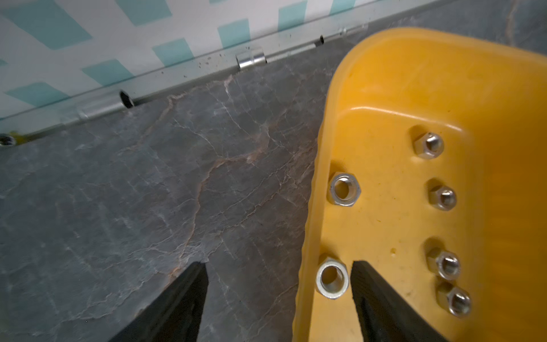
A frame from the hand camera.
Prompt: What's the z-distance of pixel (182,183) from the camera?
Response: 0.154 m, roughly.

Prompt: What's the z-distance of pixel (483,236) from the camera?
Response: 0.156 m, roughly.

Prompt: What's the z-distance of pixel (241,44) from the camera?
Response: 0.188 m, roughly.

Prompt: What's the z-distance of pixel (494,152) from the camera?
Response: 0.157 m, roughly.

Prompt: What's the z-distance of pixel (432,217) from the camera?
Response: 0.156 m, roughly.

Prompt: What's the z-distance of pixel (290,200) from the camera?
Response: 0.155 m, roughly.

